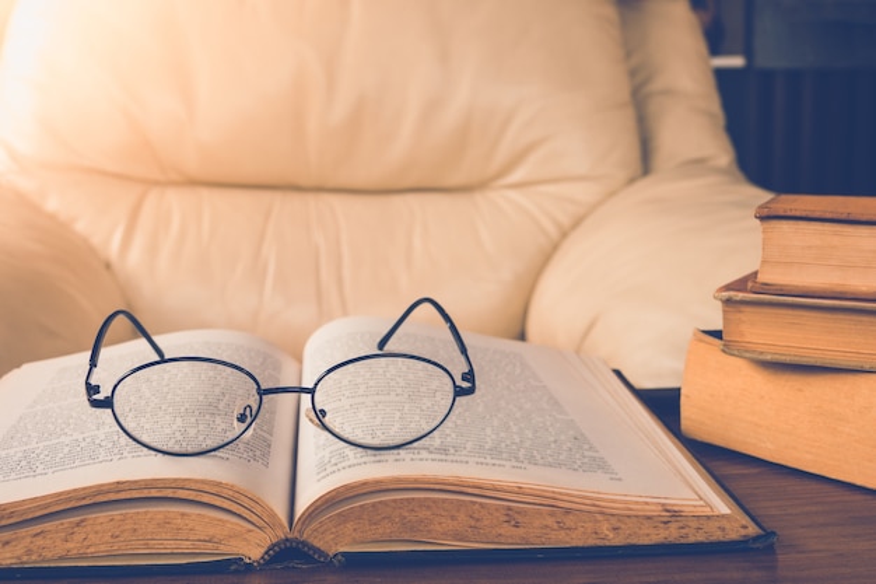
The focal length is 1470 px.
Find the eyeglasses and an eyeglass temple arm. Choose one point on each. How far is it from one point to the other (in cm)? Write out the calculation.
Eyeglasses: pixel (237, 397), depth ≈ 52.9 cm
Eyeglass temple arm: pixel (454, 334), depth ≈ 57.1 cm
Difference in the image plane ≈ 8.1 cm
Depth difference = 57.1 − 52.9 = 4.2 cm
Total distance = √(difference in the image plane² + depth difference²) = √(8.1² + 4.2²) = 9.1 cm
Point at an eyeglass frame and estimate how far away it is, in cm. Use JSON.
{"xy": [276, 390], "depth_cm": 51.9}
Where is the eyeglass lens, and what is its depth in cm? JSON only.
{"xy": [186, 405], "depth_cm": 52.1}
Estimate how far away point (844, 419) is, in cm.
49.6
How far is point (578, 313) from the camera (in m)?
0.79
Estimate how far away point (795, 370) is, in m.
0.51
